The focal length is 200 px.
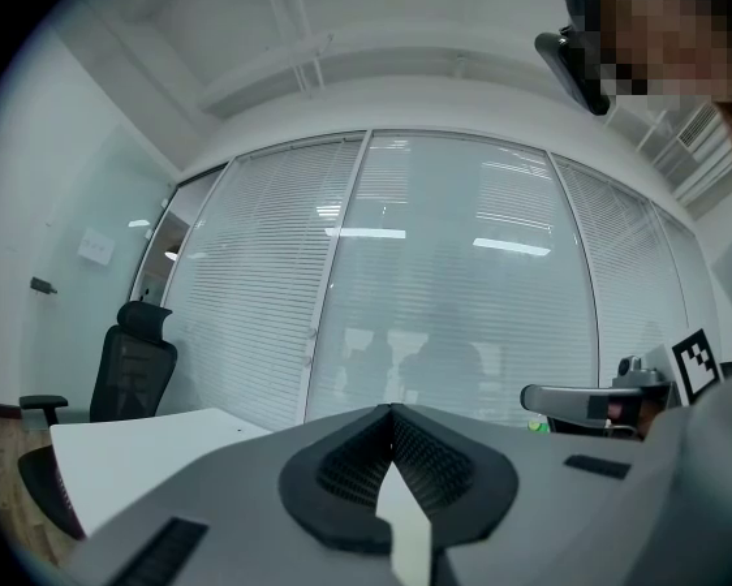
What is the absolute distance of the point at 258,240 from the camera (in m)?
0.879

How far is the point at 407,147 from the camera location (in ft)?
2.931

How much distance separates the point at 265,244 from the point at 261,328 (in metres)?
0.393

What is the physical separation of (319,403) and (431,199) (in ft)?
2.896

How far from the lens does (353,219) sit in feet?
2.608

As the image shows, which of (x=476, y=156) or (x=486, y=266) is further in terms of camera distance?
(x=476, y=156)

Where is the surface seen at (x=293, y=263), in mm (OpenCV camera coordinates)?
(-297, -121, 788)

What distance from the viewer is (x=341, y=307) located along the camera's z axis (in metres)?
0.681

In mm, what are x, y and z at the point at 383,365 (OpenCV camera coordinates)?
(53, 229, 592)

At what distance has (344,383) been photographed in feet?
1.960

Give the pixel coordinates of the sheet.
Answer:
[408,541]

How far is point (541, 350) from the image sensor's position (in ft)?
1.603

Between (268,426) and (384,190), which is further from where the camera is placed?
(384,190)

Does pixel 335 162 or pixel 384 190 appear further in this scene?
pixel 335 162

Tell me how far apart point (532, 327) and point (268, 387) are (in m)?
0.949

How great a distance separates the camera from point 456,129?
0.856m

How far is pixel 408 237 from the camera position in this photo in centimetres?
71.5

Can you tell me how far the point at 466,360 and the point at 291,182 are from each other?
3.846ft
